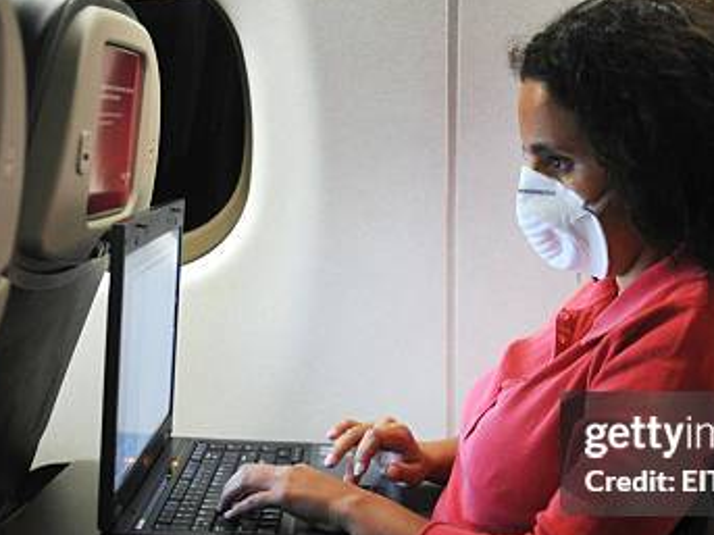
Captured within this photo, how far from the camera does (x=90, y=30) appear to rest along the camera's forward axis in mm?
1237

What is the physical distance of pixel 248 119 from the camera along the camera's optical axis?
2.41 metres

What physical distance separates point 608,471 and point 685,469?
9 cm

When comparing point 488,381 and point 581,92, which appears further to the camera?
point 488,381

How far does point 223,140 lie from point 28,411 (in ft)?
3.13

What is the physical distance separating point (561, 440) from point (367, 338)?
1045mm

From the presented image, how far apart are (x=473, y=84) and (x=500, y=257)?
1.16 ft

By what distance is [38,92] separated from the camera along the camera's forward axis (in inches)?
47.3

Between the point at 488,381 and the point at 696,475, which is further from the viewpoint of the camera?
the point at 488,381

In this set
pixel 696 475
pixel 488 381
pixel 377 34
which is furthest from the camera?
pixel 377 34

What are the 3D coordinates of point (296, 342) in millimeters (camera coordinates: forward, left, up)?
(2417, 125, -156)

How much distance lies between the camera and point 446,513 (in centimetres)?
160

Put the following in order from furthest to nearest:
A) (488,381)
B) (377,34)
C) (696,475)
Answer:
(377,34)
(488,381)
(696,475)

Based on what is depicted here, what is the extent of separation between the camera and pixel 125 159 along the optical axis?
62.9 inches

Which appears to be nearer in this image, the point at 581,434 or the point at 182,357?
the point at 581,434

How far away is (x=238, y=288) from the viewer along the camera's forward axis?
2395 mm

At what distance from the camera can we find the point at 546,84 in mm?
1457

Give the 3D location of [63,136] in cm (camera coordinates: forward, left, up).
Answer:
(121, 30, 13)

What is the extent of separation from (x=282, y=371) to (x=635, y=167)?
1.22 metres

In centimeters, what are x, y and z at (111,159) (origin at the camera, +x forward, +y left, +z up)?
(152, 31, 14)

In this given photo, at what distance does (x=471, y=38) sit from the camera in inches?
89.2

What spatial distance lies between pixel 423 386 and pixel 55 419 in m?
0.77

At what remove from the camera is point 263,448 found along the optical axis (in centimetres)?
193
